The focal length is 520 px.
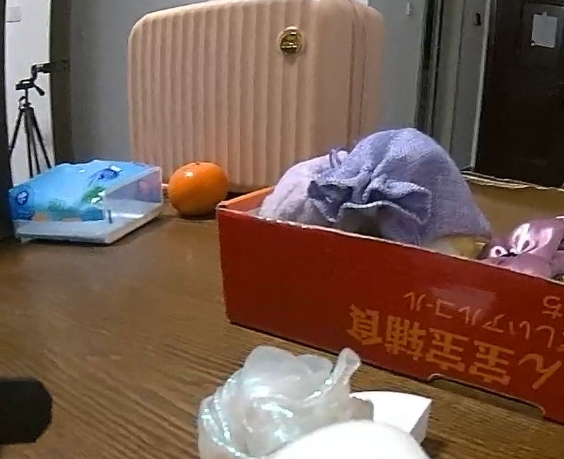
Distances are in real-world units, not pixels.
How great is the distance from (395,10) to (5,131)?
2855 mm

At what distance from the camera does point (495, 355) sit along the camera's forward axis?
0.705 ft

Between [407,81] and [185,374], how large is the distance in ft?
10.878

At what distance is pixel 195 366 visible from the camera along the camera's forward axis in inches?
10.54

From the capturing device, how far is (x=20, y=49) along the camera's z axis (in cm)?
259.3

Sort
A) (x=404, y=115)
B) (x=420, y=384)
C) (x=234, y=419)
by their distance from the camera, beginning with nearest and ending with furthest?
1. (x=234, y=419)
2. (x=420, y=384)
3. (x=404, y=115)

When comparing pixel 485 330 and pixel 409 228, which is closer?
pixel 485 330

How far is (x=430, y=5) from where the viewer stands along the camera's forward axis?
11.399 feet

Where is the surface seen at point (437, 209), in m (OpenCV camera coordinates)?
(0.086, -0.013, 0.285)

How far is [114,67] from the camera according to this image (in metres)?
3.863

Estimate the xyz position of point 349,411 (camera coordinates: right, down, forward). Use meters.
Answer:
(0.018, 0.050, 0.139)

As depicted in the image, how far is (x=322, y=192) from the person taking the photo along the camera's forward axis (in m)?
0.263

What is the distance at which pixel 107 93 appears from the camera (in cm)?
397.1

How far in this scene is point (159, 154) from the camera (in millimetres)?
652

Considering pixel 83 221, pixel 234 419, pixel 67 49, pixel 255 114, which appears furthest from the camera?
pixel 67 49

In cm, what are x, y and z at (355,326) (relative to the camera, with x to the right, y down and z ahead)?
(3.6, 4.8, 25.7)

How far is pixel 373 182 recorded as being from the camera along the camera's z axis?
0.832 feet

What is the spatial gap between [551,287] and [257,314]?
0.539 ft

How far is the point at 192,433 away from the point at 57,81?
453.0 centimetres

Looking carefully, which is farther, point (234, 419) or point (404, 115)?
point (404, 115)

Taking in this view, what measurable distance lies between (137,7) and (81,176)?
3.585 metres

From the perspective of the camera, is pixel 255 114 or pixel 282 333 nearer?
pixel 282 333

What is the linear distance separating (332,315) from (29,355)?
186 millimetres
